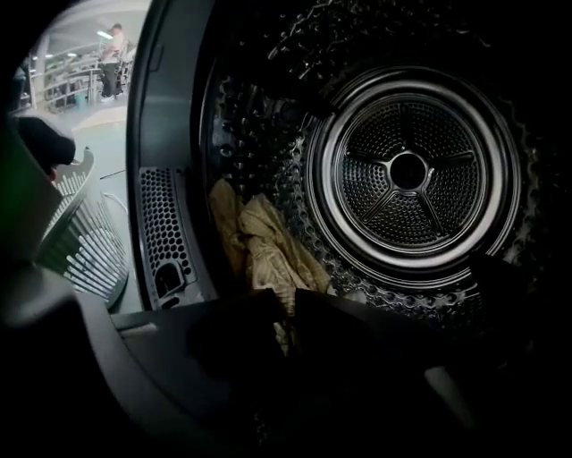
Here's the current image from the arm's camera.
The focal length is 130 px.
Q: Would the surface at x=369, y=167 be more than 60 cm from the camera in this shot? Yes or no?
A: No
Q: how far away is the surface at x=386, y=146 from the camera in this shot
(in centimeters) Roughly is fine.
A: That's 28 cm.
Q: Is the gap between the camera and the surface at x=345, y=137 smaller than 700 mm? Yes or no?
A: Yes
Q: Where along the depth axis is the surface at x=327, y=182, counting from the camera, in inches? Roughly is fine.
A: Maybe 16 in.
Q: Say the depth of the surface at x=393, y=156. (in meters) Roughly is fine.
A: 0.27 m from the camera.
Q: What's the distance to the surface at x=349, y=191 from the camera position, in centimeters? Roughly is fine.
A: Roughly 38 cm from the viewpoint.
